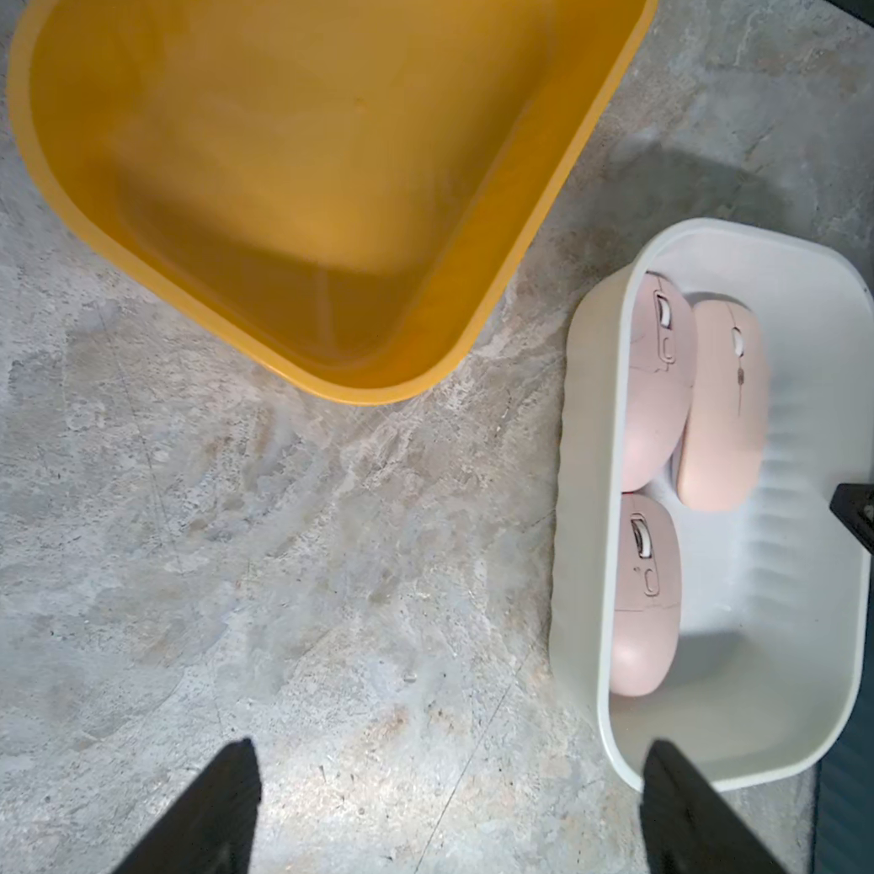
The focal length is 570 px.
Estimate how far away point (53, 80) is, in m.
0.178
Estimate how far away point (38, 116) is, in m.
0.170
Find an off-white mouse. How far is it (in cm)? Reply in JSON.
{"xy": [646, 558], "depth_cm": 29.9}
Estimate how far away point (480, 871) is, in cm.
29.5
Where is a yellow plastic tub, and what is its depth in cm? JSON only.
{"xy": [303, 109], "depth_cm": 25.4}
